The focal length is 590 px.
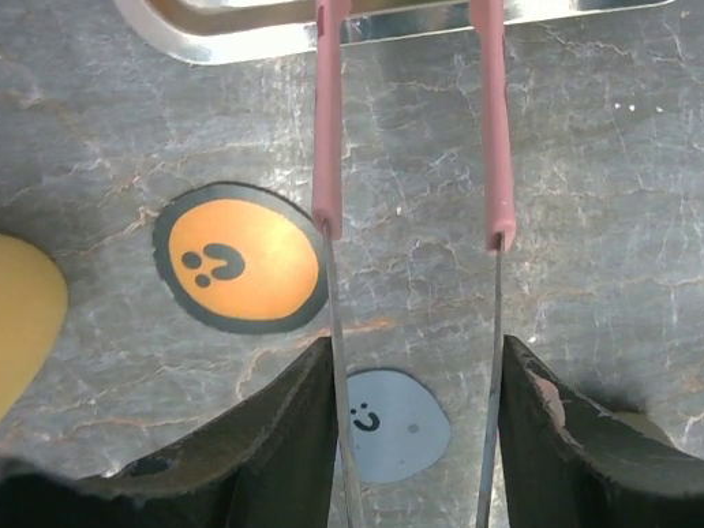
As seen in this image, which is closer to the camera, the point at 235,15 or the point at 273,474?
the point at 273,474

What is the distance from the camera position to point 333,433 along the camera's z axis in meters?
0.124

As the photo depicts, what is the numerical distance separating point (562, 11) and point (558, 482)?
0.740 feet

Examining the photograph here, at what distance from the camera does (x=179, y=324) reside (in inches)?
12.88

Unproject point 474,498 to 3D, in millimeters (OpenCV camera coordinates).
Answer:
(79, 151, 370)

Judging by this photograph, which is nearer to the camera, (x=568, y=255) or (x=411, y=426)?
(x=568, y=255)

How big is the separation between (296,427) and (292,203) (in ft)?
0.693

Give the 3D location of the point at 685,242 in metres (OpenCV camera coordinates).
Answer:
(0.176, -0.012, 0.292)

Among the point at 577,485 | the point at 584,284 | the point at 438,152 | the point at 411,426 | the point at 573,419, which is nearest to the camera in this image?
the point at 577,485

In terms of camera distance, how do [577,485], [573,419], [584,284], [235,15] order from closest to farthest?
1. [577,485]
2. [573,419]
3. [235,15]
4. [584,284]

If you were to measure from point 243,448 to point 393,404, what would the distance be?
0.871 ft

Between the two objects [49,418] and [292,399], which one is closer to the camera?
[292,399]

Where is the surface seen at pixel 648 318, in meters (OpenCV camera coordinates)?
(0.166, 0.031, 0.312)

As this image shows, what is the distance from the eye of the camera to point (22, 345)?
0.891 ft

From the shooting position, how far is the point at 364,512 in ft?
1.241

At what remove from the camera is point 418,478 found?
0.365 meters

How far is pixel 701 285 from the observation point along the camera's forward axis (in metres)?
0.302

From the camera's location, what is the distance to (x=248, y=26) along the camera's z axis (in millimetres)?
257

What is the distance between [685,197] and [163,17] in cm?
25.7

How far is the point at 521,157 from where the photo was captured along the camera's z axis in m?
0.280

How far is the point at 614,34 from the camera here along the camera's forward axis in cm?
25.4

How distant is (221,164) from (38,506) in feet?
0.863

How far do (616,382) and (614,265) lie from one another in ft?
0.253
